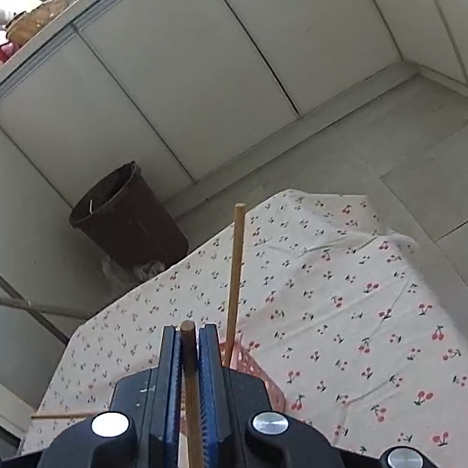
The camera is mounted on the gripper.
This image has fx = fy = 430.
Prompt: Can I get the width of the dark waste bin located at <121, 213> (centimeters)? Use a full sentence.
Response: In reality, the dark waste bin located at <121, 213> is 22.1 cm wide.

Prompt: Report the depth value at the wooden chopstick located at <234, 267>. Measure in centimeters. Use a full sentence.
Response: From the lens, the wooden chopstick located at <234, 267> is about 35.5 cm away.

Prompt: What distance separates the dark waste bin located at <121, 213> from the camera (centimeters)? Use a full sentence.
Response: Looking through the camera, the dark waste bin located at <121, 213> is about 115.8 cm away.

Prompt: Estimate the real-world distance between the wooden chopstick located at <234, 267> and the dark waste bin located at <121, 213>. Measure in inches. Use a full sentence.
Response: distance from the wooden chopstick located at <234, 267> to the dark waste bin located at <121, 213> is roughly 32.9 in

